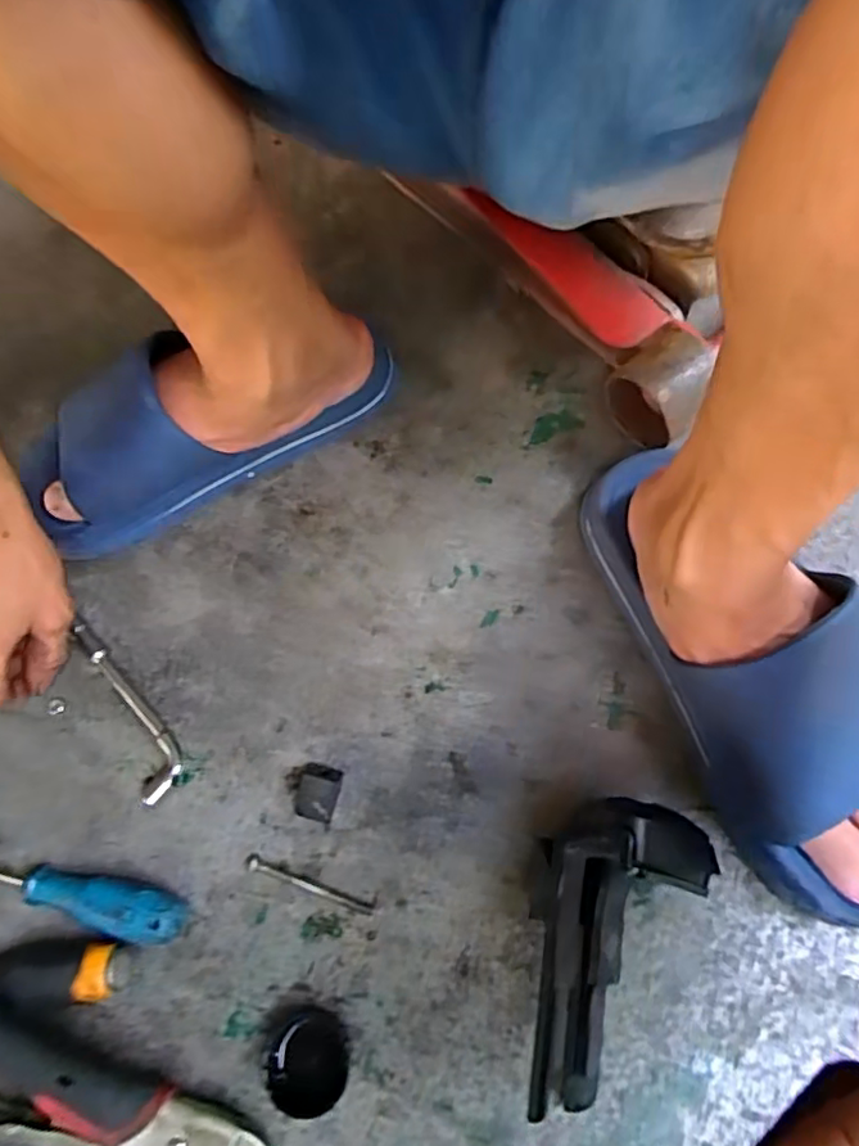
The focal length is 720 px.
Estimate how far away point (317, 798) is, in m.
0.418
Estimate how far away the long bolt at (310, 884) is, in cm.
40.9
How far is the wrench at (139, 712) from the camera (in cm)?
45.6
